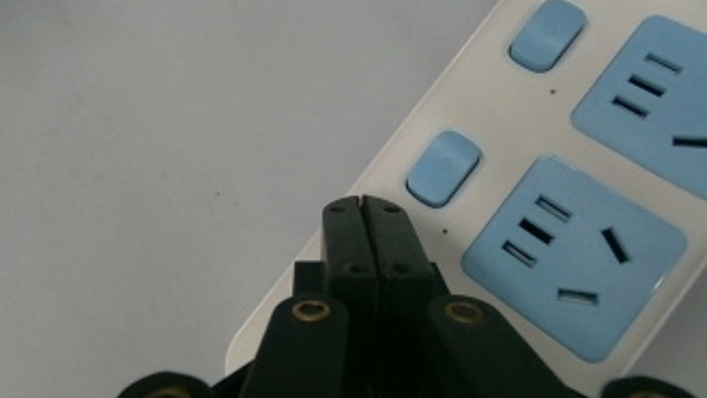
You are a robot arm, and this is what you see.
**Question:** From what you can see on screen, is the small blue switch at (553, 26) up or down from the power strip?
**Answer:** up

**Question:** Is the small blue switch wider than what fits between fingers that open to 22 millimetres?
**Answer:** nope

